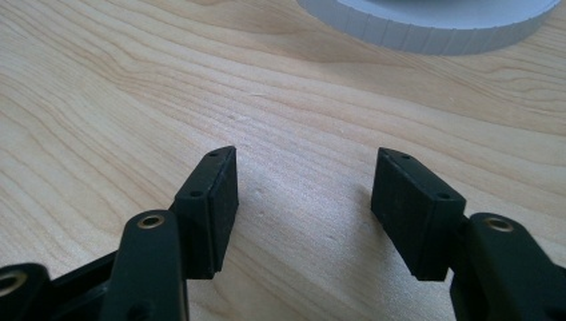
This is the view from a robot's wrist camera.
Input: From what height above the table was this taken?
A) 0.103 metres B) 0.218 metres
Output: A)
